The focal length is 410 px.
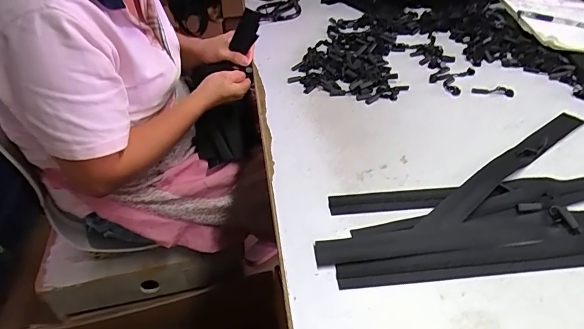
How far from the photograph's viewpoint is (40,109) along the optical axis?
0.509 m

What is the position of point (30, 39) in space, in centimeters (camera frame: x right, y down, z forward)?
(-29.9, -14.3, 47.2)

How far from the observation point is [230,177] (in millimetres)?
715

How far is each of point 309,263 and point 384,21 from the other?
1.933ft

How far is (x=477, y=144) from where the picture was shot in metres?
0.523

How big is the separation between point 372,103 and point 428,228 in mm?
257

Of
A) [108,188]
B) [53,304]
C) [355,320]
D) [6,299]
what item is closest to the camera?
[355,320]

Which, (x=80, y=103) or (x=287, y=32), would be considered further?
(x=287, y=32)

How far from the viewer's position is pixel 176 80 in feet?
2.344

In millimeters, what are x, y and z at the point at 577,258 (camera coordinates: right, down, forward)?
(269, 88, 388)

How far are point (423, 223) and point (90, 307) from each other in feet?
2.225

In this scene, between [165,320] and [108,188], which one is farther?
[165,320]

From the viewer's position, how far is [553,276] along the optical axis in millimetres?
379

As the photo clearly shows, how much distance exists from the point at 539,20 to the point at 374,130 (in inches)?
17.03

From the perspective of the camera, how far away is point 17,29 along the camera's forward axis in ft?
1.535

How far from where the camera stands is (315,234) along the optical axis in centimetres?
42.9

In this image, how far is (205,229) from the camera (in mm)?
751

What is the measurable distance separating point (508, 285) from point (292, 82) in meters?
0.437

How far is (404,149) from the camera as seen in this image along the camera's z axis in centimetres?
52.8

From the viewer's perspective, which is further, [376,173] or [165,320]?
[165,320]

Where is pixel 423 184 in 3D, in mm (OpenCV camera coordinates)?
(153, 24, 482)

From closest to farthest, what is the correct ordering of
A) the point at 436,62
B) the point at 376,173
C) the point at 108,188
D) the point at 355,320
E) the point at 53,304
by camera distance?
the point at 355,320
the point at 376,173
the point at 108,188
the point at 436,62
the point at 53,304

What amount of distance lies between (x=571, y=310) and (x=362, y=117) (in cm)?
34.2
